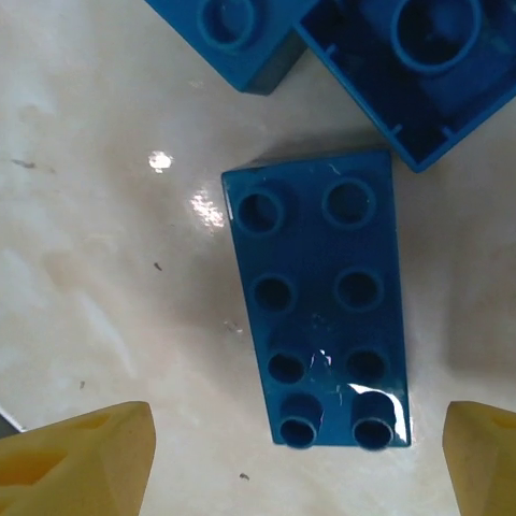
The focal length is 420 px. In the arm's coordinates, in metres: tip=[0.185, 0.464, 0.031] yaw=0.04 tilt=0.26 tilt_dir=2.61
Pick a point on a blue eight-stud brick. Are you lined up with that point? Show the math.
Blue eight-stud brick: pixel (315, 290)
Going straight down, the gripper lands at: (298, 422)
Error right in the image ≈ 0.003 m
Error up in the image ≈ 0.033 m
Image right, in the arm's axes = (cos(yaw), sin(yaw)) = (cos(0.04), sin(0.04)) = (0.999, 0.040)
Image up, in the arm's axes = (-sin(yaw), cos(yaw)) = (-0.040, 0.999)
Move = error right · image right + error up · image up = 0.003 · (0.999, 0.040) + 0.033 · (-0.040, 0.999) = (0.002, 0.033) m
Goal = tip + move = (0.185, 0.464) + (0.002, 0.033) = (0.187, 0.497) m
Distance to move = √(0.002² + 0.033²) = 0.033 m
Lined up (within 0.02 m)? 0.033 ≥ 0.02, so no
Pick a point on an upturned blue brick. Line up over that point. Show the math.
Upturned blue brick: pixel (446, 65)
Going straight down, the gripper lands at: (298, 422)
Error right in the image ≈ 0.023 m
Error up in the image ≈ 0.071 m
Image right, in the arm's axes = (cos(yaw), sin(yaw)) = (cos(0.04), sin(0.04)) = (0.999, 0.040)
Image up, in the arm's axes = (-sin(yaw), cos(yaw)) = (-0.040, 0.999)
Move = error right · image right + error up · image up = 0.023 · (0.999, 0.040) + 0.071 · (-0.040, 0.999) = (0.020, 0.072) m
Goal = tip + move = (0.185, 0.464) + (0.020, 0.072) = (0.205, 0.536) m
Distance to move = √(0.020² + 0.072²) = 0.075 m
Already lined up (within 0.02 m)? 0.075 ≥ 0.02, so no
